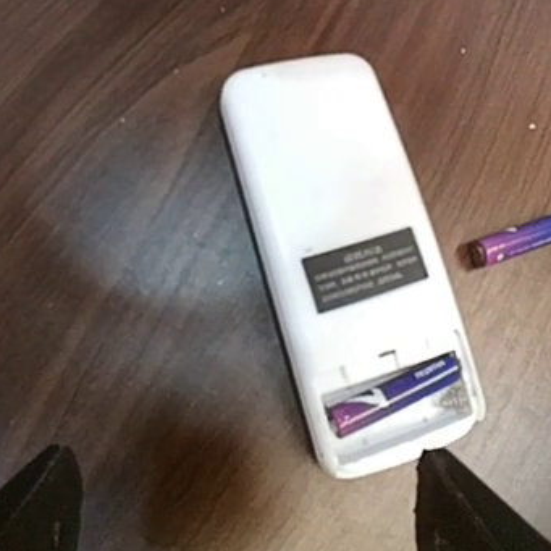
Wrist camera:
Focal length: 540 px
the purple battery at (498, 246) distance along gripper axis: 88 millimeters
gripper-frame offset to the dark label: right: 30 millimeters, then up: 2 millimeters, then forward: 70 millimeters
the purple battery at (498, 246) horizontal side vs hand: right
